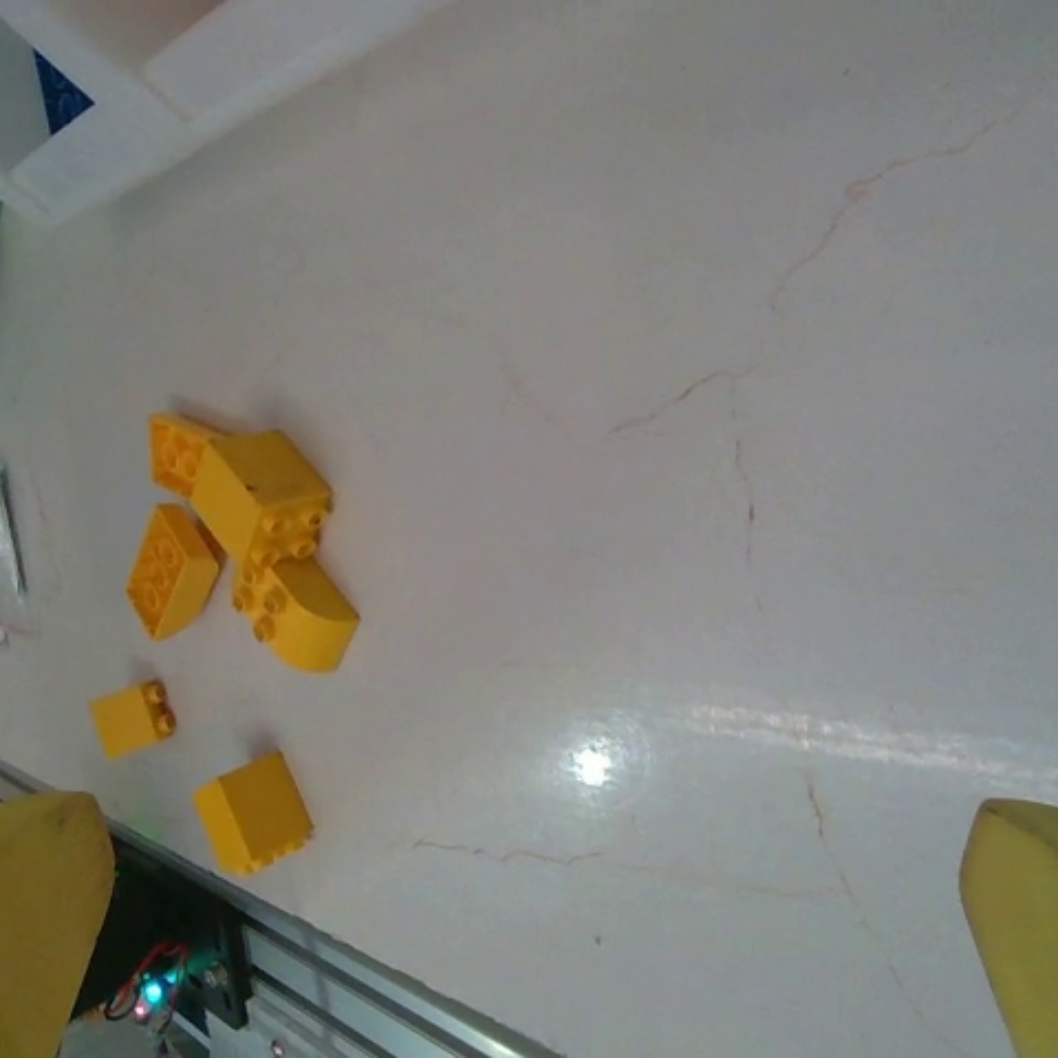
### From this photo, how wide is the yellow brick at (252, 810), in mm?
41mm, roughly.

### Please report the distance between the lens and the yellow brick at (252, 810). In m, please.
It's about 0.368m away.

